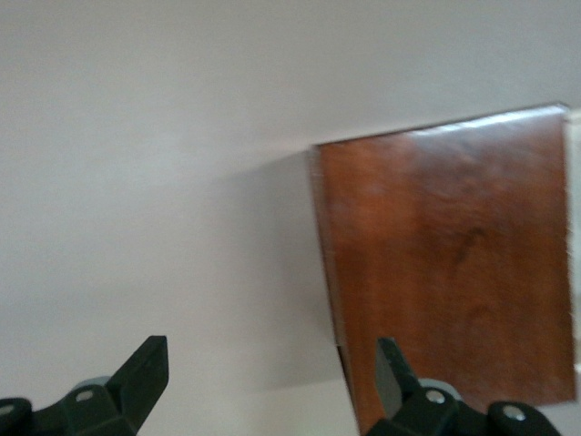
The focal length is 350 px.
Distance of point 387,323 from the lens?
386 mm

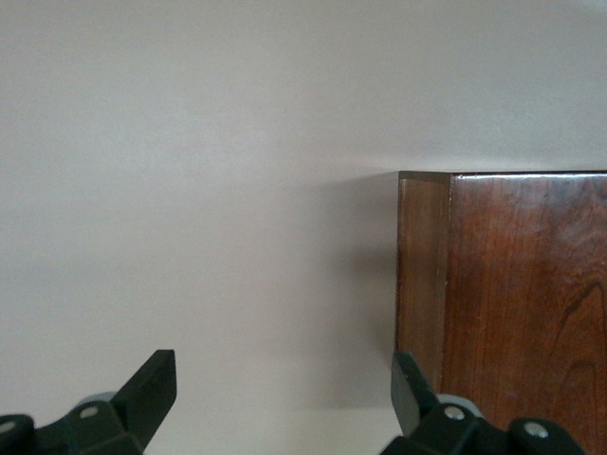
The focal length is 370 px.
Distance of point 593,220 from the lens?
368 mm

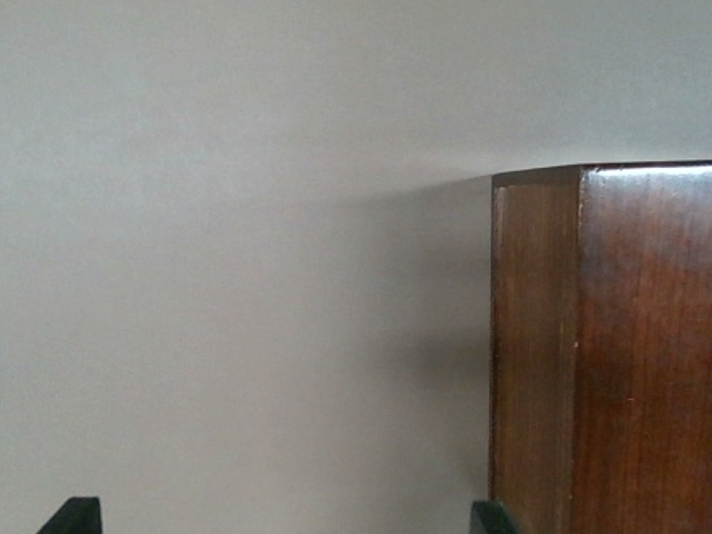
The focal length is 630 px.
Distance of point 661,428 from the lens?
415 mm

